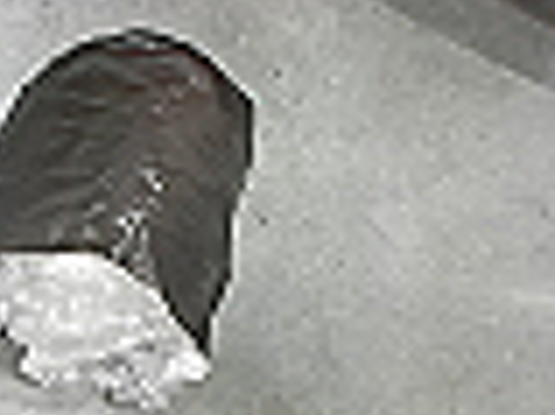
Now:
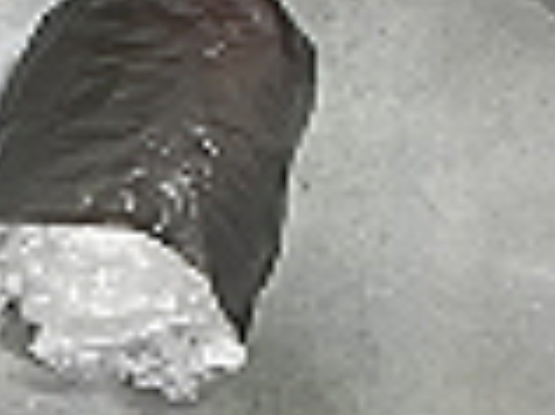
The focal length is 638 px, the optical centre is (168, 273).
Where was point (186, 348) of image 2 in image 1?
[156, 363]
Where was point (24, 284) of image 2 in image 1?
[11, 310]
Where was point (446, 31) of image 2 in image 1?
[384, 80]
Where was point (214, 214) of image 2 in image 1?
[164, 242]
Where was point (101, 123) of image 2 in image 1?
[68, 171]
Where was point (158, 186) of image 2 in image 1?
[115, 220]
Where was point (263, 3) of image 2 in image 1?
[200, 68]
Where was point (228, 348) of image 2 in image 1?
[191, 361]
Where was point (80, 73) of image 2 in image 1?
[51, 134]
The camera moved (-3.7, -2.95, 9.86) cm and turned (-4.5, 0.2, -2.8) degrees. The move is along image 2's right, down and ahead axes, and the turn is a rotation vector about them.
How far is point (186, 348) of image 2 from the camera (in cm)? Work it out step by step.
Match in image 1: (156, 363)
Lens distortion: small
Without the rotation = (156, 363) rotated by (4.5, -0.2, 2.8) degrees = (151, 312)
Parallax in y = 312 - 348 = -36 px
Pixels from centre = 312 - 273 = 39 px
Depth = (focal length * move down - pixels from centre * move ahead) / parallax = (638 * (-2.95) - 39 * 9.86) / (-36) = (-1882.1 - 384.54) / (-36) = -2266.64 / (-36) = 63.0 cm
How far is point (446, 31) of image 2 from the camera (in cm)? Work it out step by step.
Match in image 1: (384, 80)
Lens distortion: small
Without the rotation = (384, 80) rotated by (4.5, -0.2, 2.8) degrees = (398, 35)
Parallax in x = 398 - 446 = -48 px
Pixels from centre = 398 - 168 = 230 px
Depth = (focal length * move right - pixels from centre * move ahead) / parallax = (638 * (-3.7) - 230 * 9.86) / (-48) = (-2360.6 - 2267.8) / (-48) = -4628.4 / (-48) = 96.4 cm
